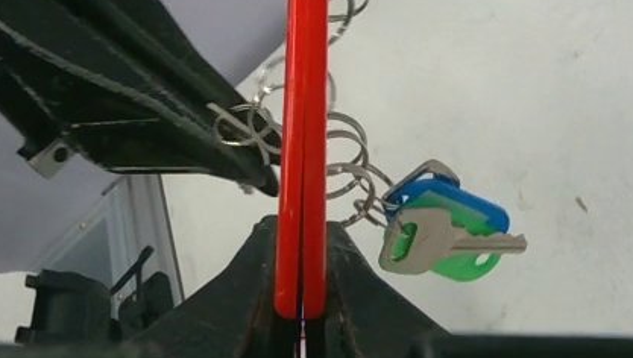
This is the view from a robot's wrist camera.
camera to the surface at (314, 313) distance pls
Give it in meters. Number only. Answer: 0.10
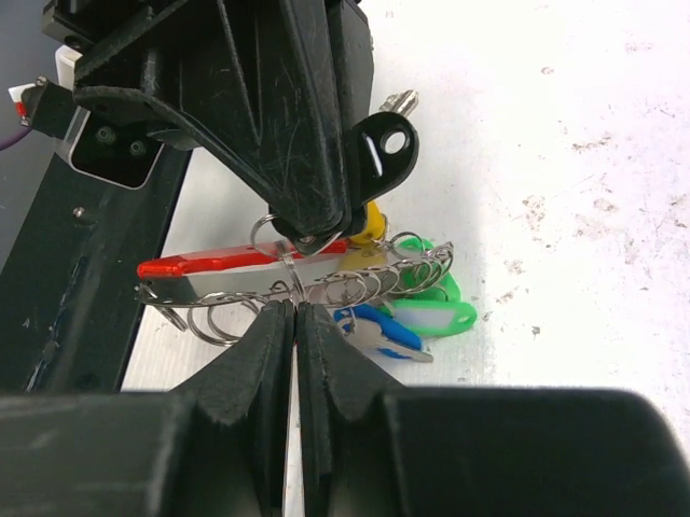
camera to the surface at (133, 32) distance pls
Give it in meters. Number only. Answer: 0.15
